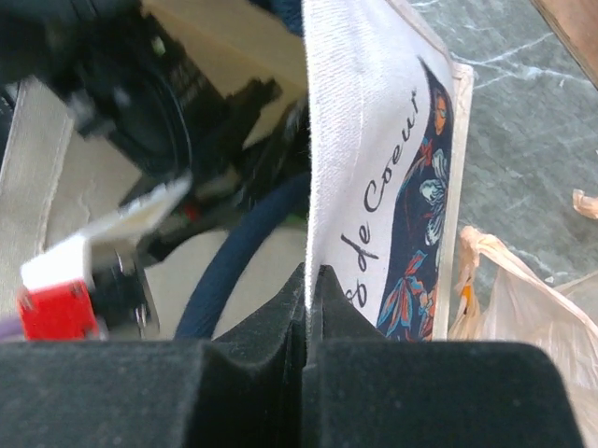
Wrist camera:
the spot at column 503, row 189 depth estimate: 0.383 m
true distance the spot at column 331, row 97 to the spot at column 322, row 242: 0.039 m
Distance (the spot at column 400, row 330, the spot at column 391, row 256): 0.043 m
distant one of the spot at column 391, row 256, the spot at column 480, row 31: the spot at column 480, row 31
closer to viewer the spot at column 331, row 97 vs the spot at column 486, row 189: the spot at column 331, row 97
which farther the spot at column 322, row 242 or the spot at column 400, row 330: the spot at column 400, row 330
